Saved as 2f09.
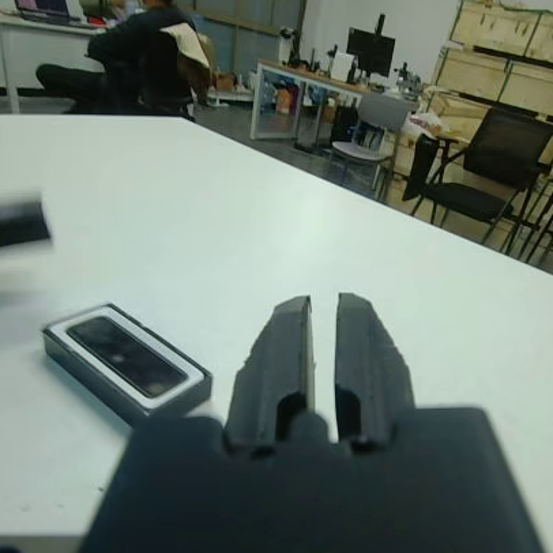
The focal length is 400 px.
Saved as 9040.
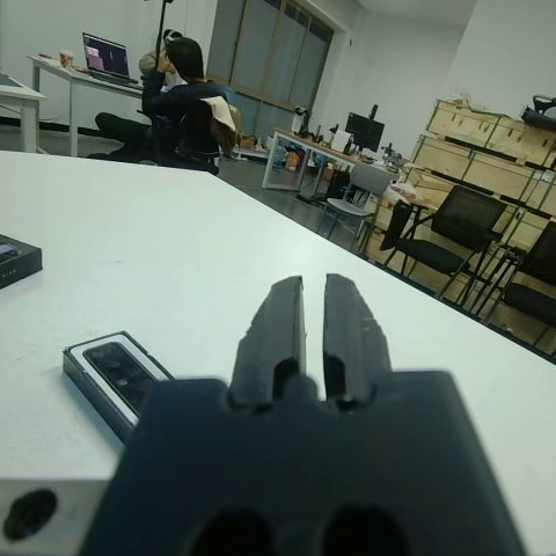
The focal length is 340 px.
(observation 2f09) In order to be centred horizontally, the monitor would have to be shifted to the left.
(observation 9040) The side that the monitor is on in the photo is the left.
